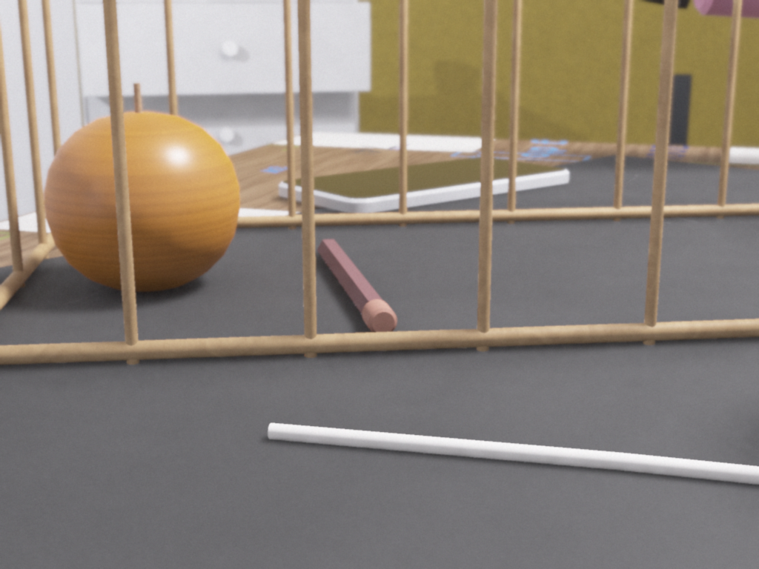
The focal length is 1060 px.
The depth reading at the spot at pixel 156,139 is thirty-five centimetres.
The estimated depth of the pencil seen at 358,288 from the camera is thirty-five centimetres.
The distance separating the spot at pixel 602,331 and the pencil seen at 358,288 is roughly eight centimetres.
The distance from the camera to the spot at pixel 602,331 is thirty-one centimetres.
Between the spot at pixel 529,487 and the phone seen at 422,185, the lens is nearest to the spot at pixel 529,487.
